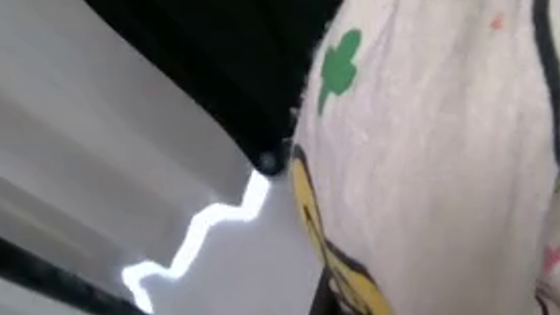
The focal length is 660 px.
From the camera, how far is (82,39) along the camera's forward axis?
4.018 feet

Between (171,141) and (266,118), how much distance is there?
0.675 m

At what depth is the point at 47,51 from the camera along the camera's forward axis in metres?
1.204

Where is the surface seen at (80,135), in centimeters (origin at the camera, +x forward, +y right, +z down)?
(135.5, -39.0, -4.0)

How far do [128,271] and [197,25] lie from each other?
3.231ft

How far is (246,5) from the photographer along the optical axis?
0.653 m

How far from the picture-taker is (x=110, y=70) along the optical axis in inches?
50.98

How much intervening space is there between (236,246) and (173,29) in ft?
2.736

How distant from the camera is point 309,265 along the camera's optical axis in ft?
4.505

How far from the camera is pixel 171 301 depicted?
151.0 cm

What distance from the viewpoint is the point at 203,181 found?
1.589 m

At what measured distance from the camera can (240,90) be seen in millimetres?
797

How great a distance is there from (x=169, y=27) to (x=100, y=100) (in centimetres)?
62.4

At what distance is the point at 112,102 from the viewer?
4.412ft

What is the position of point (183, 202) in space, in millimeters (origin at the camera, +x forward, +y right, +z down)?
(1591, -224, 110)

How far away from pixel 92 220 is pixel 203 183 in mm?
269

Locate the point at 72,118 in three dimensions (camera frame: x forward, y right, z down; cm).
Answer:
(132.1, -39.4, -6.9)

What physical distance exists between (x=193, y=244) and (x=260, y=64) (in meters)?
0.891
